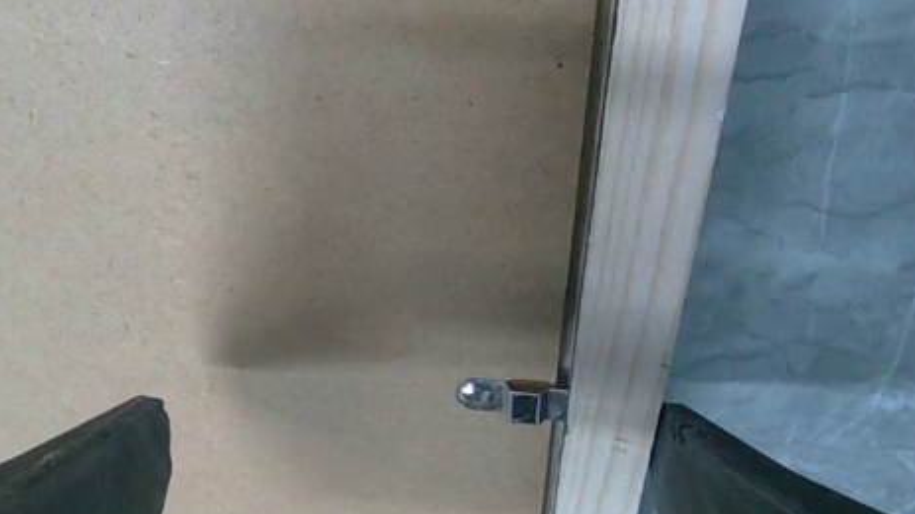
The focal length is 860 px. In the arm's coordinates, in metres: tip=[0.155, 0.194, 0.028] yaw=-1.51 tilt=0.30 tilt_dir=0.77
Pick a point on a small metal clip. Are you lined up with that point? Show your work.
Small metal clip: pixel (530, 402)
Spot straight below the gripper: (422, 369)
Error right in the image ≈ 0.021 m
Error up in the image ≈ -0.001 m
Image right, in the arm's axes = (cos(yaw), sin(yaw)) = (cos(-1.51), sin(-1.51)) = (0.061, -0.998)
Image up, in the arm's axes = (-sin(yaw), cos(yaw)) = (0.998, 0.061)
Move = error right * image right + error up * image up = 0.021 * (0.061, -0.998) + (-0.001) * (0.998, 0.061) = (0.000, -0.021) m
New position = tip + move = (0.155, 0.194) + (0.000, -0.021) = (0.155, 0.173) m
Length of the move = sqrt(0.000^2 + (-0.021)^2) = 0.021 m
Lined up (within 0.02 m)? 0.021 >= 0.02, so no
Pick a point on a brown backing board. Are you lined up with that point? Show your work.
Brown backing board: pixel (76, 127)
Spot straight below the gripper: (422, 369)
Error right in the image ≈ -0.058 m
Error up in the image ≈ 0.044 m
Image right, in the arm's axes = (cos(yaw), sin(yaw)) = (cos(-1.51), sin(-1.51)) = (0.061, -0.998)
Image up, in the arm's axes = (-sin(yaw), cos(yaw)) = (0.998, 0.061)
Move = error right * image right + error up * image up = -0.058 * (0.061, -0.998) + 0.044 * (0.998, 0.061) = (0.040, 0.061) m
New position = tip + move = (0.155, 0.194) + (0.040, 0.061) = (0.195, 0.255) m
Length of the move = sqrt(0.040^2 + 0.061^2) = 0.073 m
Lined up (within 0.02 m)? 0.073 >= 0.02, so no
